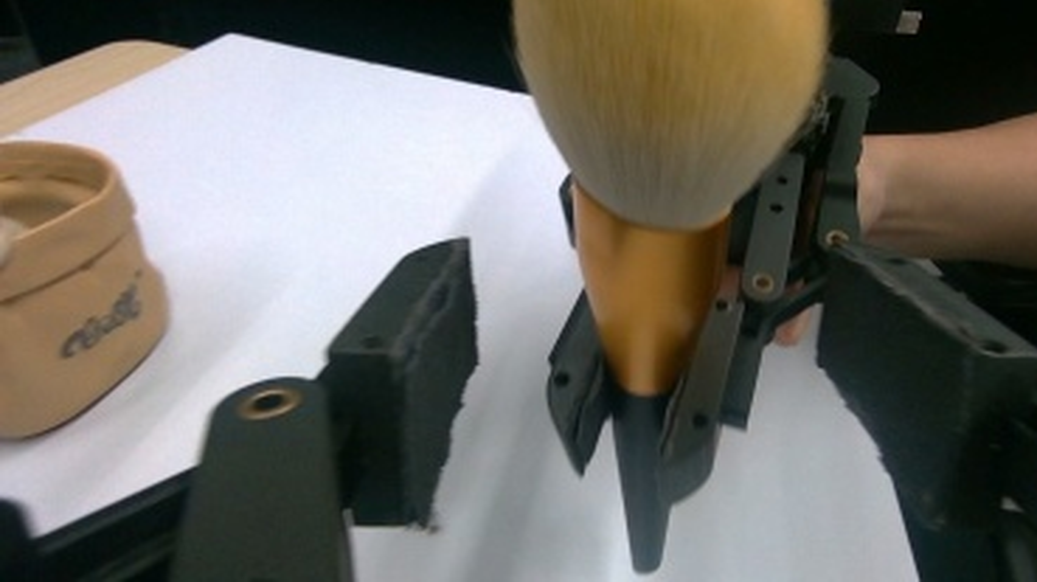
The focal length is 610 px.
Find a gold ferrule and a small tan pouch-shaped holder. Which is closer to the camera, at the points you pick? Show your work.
Gold ferrule: at (650, 268), depth ~ 10.0 cm
Small tan pouch-shaped holder: at (80, 279), depth ~ 20.9 cm
Comparison: 10.0 < 20.9
Answer: gold ferrule
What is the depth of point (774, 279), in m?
0.136
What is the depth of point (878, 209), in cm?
25.6
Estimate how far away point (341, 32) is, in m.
0.798
